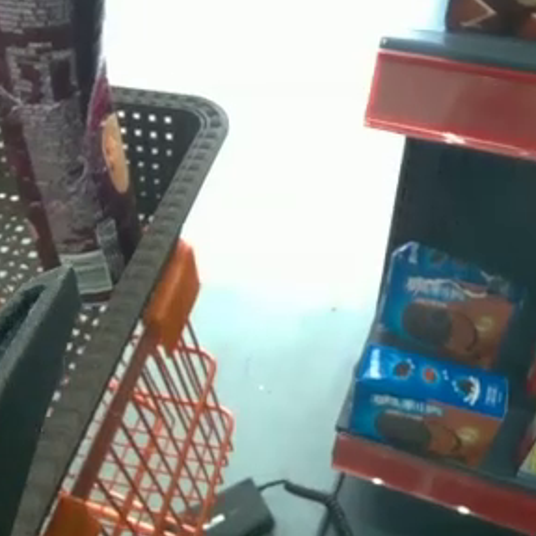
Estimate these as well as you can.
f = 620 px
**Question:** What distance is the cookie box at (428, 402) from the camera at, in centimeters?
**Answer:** about 53.7 cm

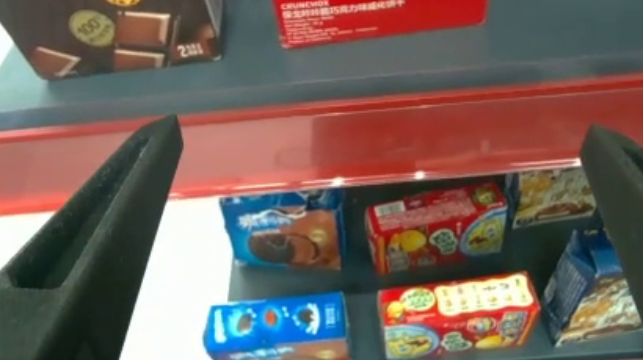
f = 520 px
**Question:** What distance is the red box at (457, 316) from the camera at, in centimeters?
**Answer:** about 47.5 cm

